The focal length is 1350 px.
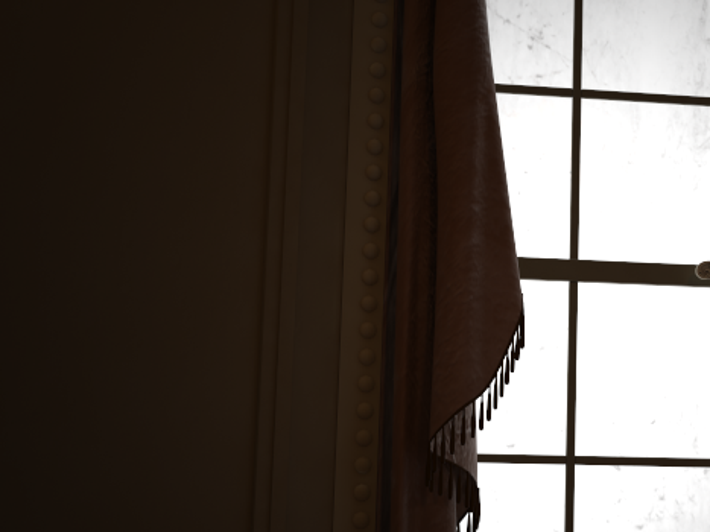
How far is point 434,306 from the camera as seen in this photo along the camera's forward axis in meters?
1.93

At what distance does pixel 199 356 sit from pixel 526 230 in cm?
64

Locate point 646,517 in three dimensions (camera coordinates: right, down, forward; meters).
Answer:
(0.48, 0.42, 2.19)

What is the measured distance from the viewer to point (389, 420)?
201cm

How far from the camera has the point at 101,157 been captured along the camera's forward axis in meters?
1.92

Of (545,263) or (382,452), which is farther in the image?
(545,263)

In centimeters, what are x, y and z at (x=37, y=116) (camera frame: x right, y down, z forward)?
(-42, -20, 190)

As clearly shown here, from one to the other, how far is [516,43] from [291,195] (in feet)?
1.94

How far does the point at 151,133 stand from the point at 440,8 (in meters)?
0.44

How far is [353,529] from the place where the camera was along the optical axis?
75.7 inches

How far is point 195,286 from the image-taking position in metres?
1.93

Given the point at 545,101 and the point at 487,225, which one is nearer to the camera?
the point at 487,225

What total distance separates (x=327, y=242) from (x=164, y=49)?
348 millimetres

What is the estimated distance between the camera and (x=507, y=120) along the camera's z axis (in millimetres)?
2306

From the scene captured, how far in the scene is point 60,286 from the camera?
1877 millimetres

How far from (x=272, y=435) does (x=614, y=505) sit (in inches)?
25.0

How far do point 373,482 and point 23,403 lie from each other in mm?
479

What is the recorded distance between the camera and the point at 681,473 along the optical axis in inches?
86.9

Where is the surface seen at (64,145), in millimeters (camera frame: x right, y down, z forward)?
(-383, -161, 1905)

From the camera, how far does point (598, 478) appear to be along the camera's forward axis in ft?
7.24
